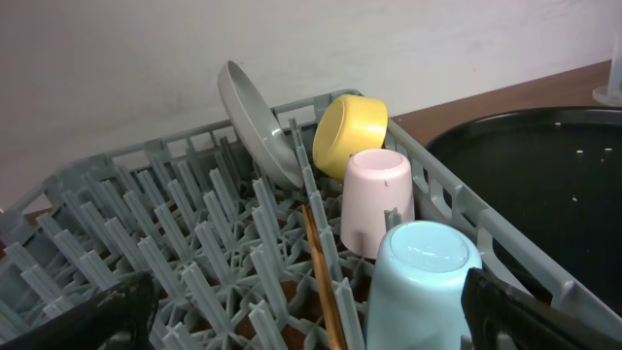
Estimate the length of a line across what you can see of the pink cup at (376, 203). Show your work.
Actual size: about 6.3 cm
Edge pixels: (342, 201), (413, 206)
Size in pixels = sqrt((413 - 342)^2 + (206 - 201)^2) = 71 px
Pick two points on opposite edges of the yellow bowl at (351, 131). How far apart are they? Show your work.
Actual size: about 10.3 cm
Edge pixels: (335, 178), (362, 96)
Size in pixels = sqrt((362 - 335)^2 + (178 - 96)^2) = 86 px
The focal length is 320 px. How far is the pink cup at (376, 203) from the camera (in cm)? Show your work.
Depth = focal length * actual size / size in pixels = 320 * 6.3 / 71 = 28.4 cm
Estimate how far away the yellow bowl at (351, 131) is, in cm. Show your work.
Depth = focal length * actual size / size in pixels = 320 * 10.3 / 86 = 38.3 cm
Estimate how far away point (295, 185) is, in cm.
37.3
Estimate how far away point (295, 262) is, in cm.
33.2
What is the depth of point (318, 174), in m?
0.456
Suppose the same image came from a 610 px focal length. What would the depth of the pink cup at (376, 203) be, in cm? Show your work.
Depth = focal length * actual size / size in pixels = 610 * 6.3 / 71 = 54.1 cm
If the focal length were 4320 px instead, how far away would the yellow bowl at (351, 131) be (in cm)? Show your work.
Depth = focal length * actual size / size in pixels = 4320 * 10.3 / 86 = 517.4 cm
